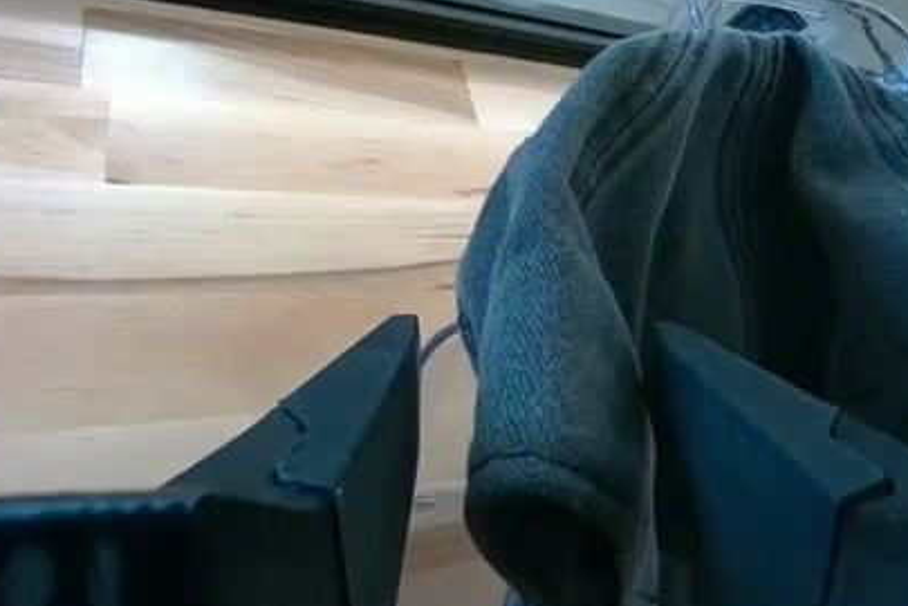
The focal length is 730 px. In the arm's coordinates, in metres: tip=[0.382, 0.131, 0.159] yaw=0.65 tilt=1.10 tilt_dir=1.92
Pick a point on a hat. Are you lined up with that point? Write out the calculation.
Hat: pixel (543, 467)
Going straight down, the gripper lands at: (544, 351)
Error right in the image ≈ -0.004 m
Error up in the image ≈ -0.020 m
Image right, in the arm's axes = (cos(yaw), sin(yaw)) = (cos(0.65), sin(0.65)) = (0.796, 0.605)
Image up, in the arm's axes = (-sin(yaw), cos(yaw)) = (-0.605, 0.796)
Move = error right × image right + error up × image up = -0.004 × (0.796, 0.605) + (-0.020) × (-0.605, 0.796) = (0.009, -0.018) m
New position = tip + move = (0.382, 0.131) + (0.009, -0.018) = (0.391, 0.113) m
Distance to move = √(0.009² + (-0.018)²) = 0.02012 m
Lined up (within 0.02 m)? 0.02012 ≥ 0.02, so no
